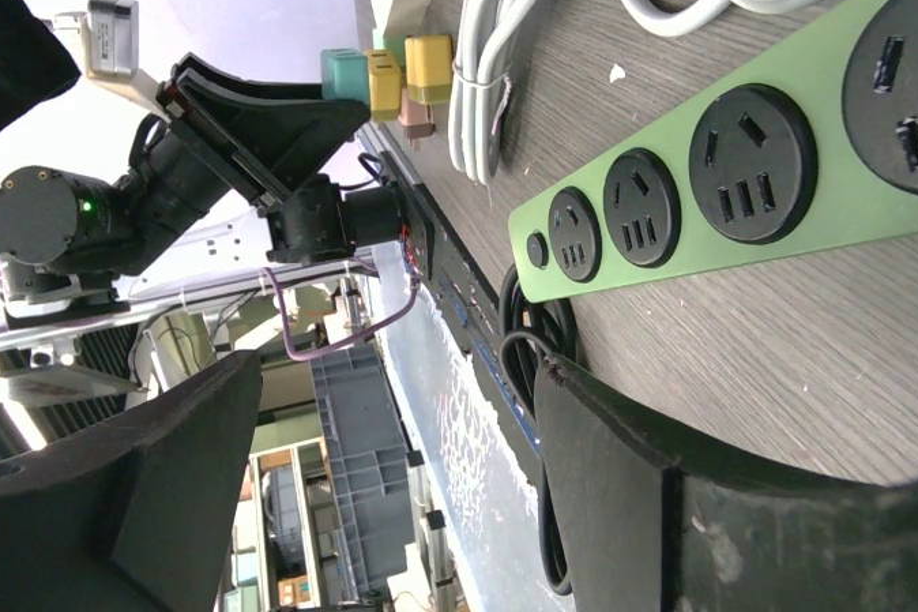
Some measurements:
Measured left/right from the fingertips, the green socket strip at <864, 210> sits 3.6 inches to the right.
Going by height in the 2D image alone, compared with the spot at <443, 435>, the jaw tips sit higher.
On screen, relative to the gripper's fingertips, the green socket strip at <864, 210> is higher.
